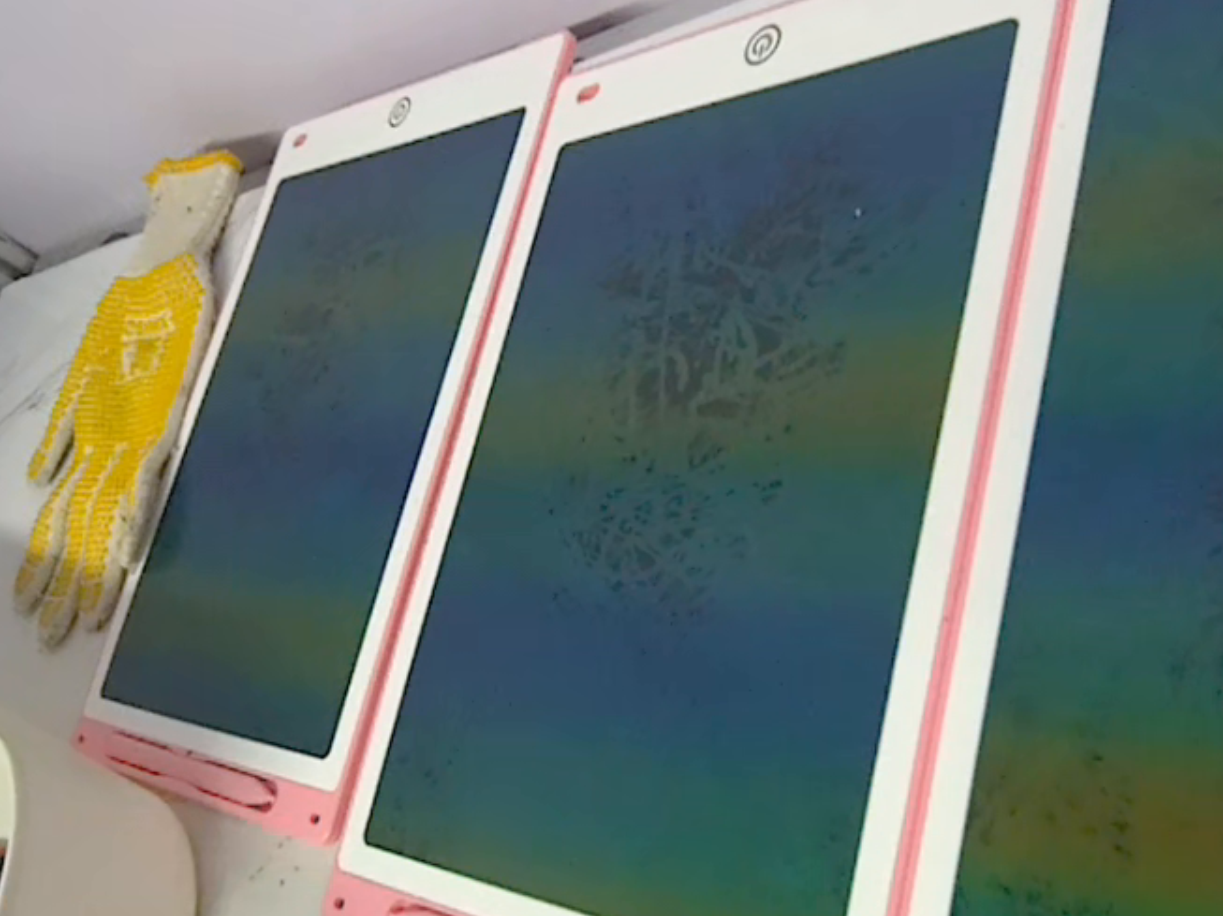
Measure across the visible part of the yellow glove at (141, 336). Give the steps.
Real size ~ 23.5 cm
Edge pixels: (43, 639), (201, 156)
Apparent size = sqrt((201 - 43)**2 + (639 - 156)**2) = 508 px
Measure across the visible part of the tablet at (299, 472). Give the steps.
Real size ~ 28.7 cm
Edge pixels: (201, 800), (415, 85)
Apparent size = sqrt((415 - 201)**2 + (800 - 85)**2) = 746 px
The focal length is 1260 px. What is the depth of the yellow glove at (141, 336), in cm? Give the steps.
Distance from the camera = focal length * real size / apparent size = 1260 * 23.5 / 508 = 58.3 cm
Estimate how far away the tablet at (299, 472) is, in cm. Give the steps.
Distance from the camera = focal length * real size / apparent size = 1260 * 28.7 / 746 = 48.5 cm
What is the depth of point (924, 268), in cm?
32.3
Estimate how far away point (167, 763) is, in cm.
48.1
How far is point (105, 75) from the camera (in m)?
0.634
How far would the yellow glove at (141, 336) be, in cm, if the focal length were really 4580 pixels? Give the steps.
Distance from the camera = focal length * real size / apparent size = 4580 * 23.5 / 508 = 211.9 cm
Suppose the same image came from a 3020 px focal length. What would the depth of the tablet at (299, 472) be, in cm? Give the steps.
Distance from the camera = focal length * real size / apparent size = 3020 * 28.7 / 746 = 116.2 cm
